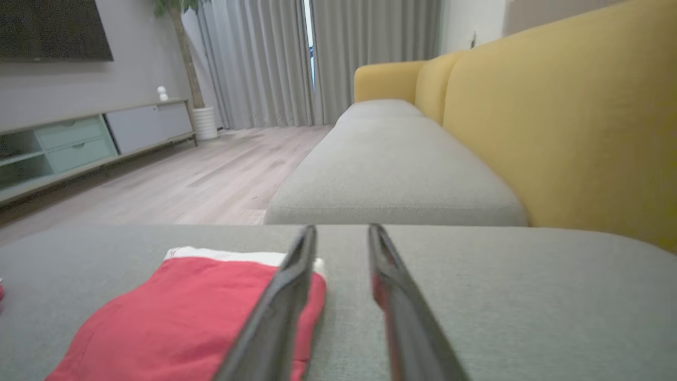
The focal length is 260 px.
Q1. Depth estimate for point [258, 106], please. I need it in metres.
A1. 3.549 metres

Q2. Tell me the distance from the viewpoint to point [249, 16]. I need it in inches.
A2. 121.4 inches

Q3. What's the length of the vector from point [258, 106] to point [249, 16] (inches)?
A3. 40.5 inches

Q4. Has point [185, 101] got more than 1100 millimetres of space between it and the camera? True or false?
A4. True

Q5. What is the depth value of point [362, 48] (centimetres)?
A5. 307.1 centimetres

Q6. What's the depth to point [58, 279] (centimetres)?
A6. 31.0 centimetres

